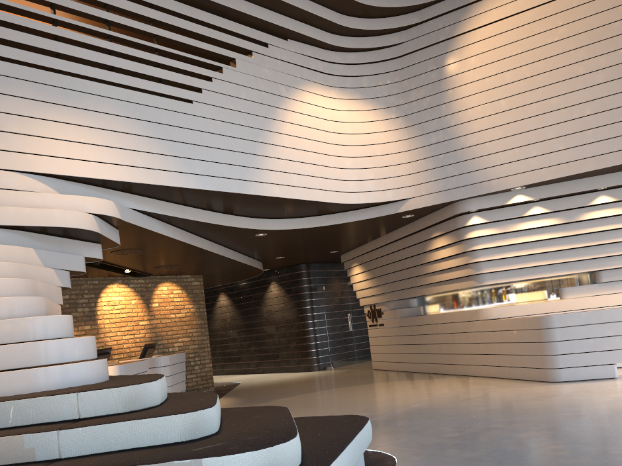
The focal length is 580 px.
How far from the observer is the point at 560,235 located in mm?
8564

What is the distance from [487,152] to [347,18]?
2.82 metres

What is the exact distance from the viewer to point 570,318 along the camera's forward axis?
306 inches

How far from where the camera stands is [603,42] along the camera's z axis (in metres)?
7.85

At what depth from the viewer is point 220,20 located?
7.75m

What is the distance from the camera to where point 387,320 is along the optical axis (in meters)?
12.1

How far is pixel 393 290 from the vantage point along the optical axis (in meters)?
11.6

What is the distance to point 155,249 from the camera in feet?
28.2

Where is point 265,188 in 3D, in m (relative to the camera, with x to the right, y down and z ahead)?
(-0.59, -0.57, 7.70)

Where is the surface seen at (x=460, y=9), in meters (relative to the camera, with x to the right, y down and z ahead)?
(2.14, -3.17, 8.82)

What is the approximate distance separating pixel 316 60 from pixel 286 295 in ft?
23.6

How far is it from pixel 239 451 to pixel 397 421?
364 cm

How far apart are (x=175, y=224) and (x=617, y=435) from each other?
5.66 metres

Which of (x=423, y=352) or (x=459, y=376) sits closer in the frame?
(x=459, y=376)

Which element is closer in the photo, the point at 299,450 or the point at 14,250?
the point at 299,450

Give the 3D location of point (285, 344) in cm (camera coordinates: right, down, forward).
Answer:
(-66, 286, 1479)

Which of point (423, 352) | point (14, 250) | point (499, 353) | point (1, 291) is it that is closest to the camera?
point (1, 291)

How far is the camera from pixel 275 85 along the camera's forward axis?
27.0 feet

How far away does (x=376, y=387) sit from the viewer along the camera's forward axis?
944 centimetres

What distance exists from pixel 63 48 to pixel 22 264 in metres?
2.34

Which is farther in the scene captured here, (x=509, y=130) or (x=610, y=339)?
(x=509, y=130)

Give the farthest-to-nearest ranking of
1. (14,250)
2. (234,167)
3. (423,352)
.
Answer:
(423,352) > (234,167) > (14,250)

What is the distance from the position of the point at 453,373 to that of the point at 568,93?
4759 mm
